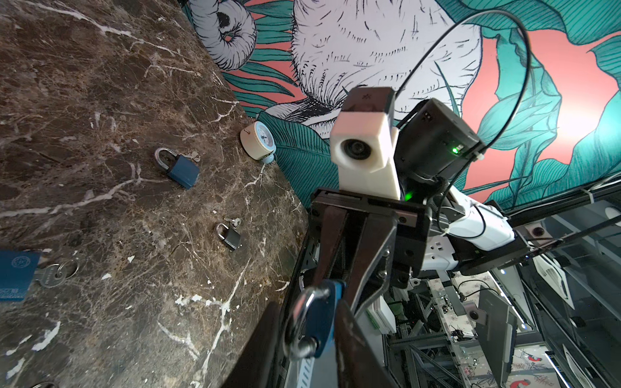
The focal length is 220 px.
To be in the horizontal centre of the wrist-camera image, the padlock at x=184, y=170 would need to be nudged to the right.
To reach the silver key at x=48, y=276, the padlock would have to move horizontally in the image, toward the left.
depth from camera, the padlock vs the silver key: farther
Sliding the silver key over to the padlock would move it in the image in this vertical direction: up.
